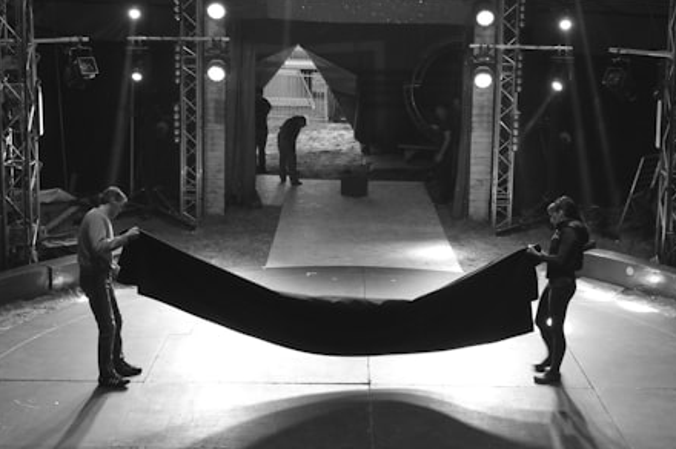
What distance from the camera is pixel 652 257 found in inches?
633

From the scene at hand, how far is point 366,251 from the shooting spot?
1672 cm

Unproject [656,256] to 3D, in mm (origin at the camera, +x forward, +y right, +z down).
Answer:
(15254, 4920, 478)

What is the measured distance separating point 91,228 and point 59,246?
586cm

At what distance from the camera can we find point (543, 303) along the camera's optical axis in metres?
10.6

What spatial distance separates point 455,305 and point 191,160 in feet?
32.6

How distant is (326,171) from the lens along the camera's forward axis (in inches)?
920

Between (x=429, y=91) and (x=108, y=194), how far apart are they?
1443 cm

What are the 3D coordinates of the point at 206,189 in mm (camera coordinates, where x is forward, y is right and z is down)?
(18931, -2477, -671)

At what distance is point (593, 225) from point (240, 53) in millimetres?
7467

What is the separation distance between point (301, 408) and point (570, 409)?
8.71ft

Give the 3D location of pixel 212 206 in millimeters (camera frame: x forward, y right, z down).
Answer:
(19031, -2370, -353)

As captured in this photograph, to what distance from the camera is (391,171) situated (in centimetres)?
2335

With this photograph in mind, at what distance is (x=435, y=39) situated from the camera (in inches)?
866

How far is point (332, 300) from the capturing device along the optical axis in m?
10.2

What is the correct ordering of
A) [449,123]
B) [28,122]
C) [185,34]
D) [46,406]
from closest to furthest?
[46,406]
[28,122]
[185,34]
[449,123]

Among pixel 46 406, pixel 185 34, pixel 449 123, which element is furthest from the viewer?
pixel 449 123

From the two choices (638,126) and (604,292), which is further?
(638,126)

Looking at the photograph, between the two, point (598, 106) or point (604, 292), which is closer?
point (604, 292)

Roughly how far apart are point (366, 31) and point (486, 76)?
169 inches

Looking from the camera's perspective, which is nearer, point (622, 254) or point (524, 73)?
point (622, 254)

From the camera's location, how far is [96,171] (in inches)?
816

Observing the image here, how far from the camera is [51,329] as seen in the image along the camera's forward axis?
12176 millimetres
